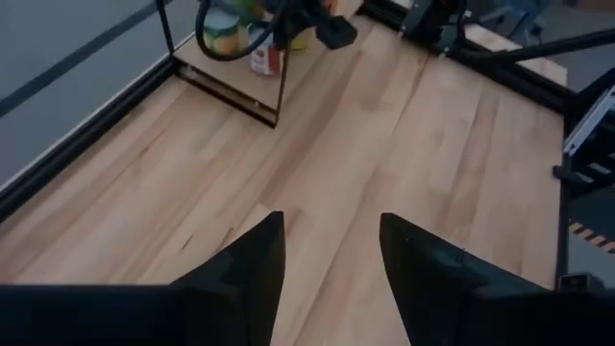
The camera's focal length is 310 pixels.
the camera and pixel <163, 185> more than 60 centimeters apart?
nope
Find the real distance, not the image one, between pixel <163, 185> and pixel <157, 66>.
~21.5 centimeters
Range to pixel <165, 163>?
Close to 45.9 centimeters.
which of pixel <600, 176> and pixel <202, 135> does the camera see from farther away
Pixel <600, 176>, it's more distant.
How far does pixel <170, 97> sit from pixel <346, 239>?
Somewhere around 36.8 centimeters.
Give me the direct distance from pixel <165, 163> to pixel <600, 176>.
It comes to 97.5 centimeters.
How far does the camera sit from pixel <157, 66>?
Somewhere near 51.9 centimeters.
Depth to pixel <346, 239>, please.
Somewhere near 46.3 centimeters.
